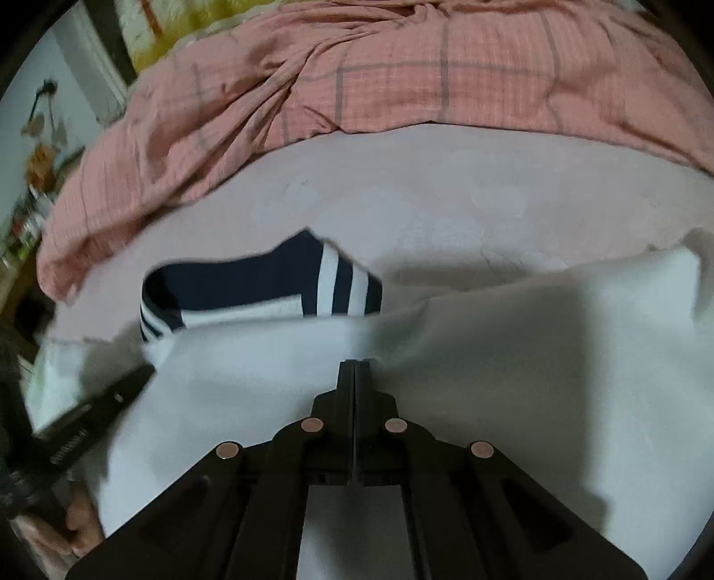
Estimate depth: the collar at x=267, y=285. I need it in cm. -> around 15.1 centimetres
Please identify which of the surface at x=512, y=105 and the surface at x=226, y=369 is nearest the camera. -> the surface at x=226, y=369
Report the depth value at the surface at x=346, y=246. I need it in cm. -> around 15.4 centimetres
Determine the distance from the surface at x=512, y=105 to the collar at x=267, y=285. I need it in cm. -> around 25.6 centimetres
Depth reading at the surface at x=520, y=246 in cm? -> around 12.0 centimetres
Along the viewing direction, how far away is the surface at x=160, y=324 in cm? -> around 15.5 centimetres
